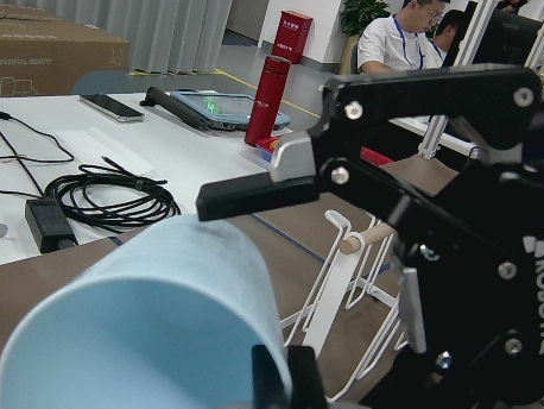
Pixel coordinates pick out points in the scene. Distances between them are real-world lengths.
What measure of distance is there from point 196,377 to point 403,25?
2835 mm

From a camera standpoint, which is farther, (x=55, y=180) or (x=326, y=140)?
(x=55, y=180)

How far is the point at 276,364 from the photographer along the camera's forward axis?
0.476 feet

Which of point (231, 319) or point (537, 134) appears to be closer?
point (537, 134)

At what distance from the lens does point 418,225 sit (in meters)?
0.165

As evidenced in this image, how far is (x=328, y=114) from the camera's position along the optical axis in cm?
15.8

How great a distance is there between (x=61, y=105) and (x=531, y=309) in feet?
4.178

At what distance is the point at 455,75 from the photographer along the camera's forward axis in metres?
0.157

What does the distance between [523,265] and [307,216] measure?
29.58 inches

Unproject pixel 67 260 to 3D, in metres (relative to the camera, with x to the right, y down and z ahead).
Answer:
(-0.238, 0.066, 0.635)

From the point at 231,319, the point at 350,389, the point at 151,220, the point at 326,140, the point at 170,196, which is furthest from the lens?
the point at 170,196

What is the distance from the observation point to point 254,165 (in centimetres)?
125.9

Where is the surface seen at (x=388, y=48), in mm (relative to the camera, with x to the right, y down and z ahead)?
(597, -800, 2815)

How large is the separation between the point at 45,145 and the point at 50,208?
302 millimetres

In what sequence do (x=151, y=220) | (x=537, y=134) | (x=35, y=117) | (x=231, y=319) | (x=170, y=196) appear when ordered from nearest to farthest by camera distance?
(x=537, y=134) → (x=231, y=319) → (x=151, y=220) → (x=170, y=196) → (x=35, y=117)

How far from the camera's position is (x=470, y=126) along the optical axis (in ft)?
0.536

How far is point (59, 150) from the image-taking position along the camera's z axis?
1.060 m

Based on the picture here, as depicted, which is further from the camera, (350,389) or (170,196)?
(170,196)

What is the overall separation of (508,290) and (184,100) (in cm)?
135.7

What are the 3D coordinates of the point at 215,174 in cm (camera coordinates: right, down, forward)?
(-12.0, -6.4, 116.0)

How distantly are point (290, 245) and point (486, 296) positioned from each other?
0.648 meters

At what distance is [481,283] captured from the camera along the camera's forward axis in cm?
17.1

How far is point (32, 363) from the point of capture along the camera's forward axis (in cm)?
16.6
